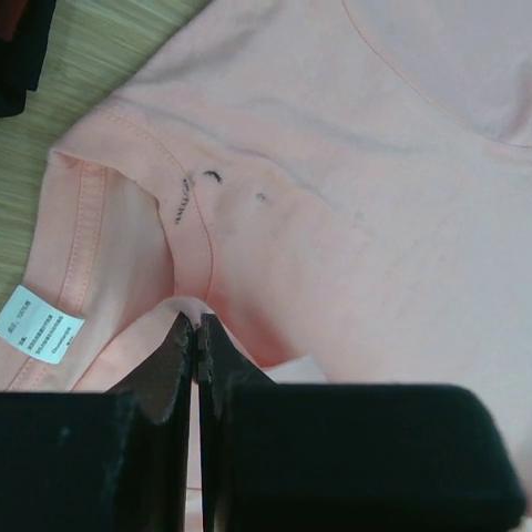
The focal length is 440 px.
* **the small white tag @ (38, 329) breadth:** 3 centimetres
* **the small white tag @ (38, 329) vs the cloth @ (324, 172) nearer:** the small white tag
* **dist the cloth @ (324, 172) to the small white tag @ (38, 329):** 17 centimetres
